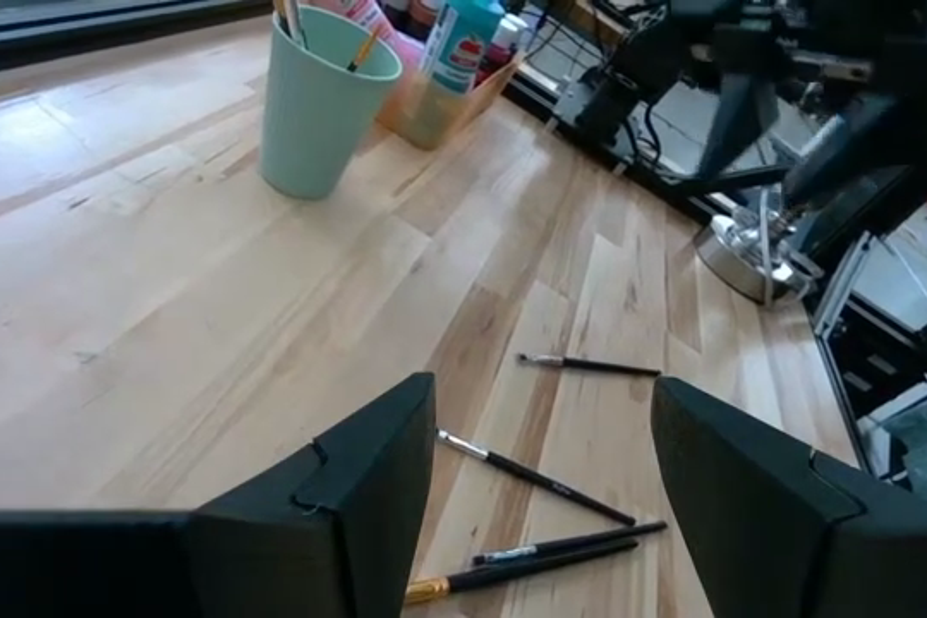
What is the lateral distance, with direction, from the gripper tips to the light green cup?
1. left by 0.12 m
2. right by 0.12 m
1
Along the direction of approach, how far does the light green cup lie ahead of the tips?
1. 0.56 m
2. 0.26 m
2
